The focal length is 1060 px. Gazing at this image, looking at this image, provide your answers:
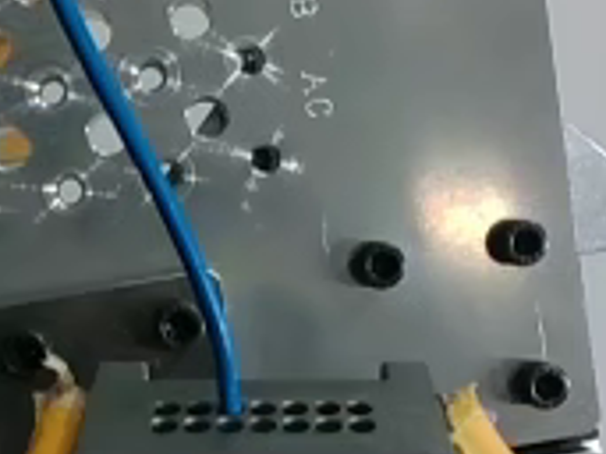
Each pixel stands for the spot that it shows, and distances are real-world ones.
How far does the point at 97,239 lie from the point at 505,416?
0.304 feet

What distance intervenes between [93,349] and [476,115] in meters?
0.09

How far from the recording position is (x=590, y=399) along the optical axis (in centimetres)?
22.6

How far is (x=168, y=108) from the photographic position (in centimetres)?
21.4

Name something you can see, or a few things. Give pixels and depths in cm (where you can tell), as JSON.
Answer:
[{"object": "blue cable", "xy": [111, 93]}, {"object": "grey connector", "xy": [256, 441], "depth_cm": 12.3}]

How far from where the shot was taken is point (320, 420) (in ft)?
0.42

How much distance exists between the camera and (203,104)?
216 mm

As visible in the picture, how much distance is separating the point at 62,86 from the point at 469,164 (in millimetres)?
84

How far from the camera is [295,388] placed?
13.6 cm

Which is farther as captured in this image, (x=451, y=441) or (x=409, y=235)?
(x=409, y=235)

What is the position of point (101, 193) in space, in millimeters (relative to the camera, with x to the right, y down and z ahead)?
(-40, -7, 212)

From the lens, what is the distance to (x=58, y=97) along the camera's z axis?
0.21 m

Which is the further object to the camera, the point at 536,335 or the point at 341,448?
the point at 536,335

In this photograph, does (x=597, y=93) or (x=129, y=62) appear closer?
(x=129, y=62)

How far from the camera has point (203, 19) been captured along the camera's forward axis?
21.4cm

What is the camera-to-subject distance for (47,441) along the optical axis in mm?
130

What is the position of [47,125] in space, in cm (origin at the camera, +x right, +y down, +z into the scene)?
(-5.1, -2.0, 21.0)
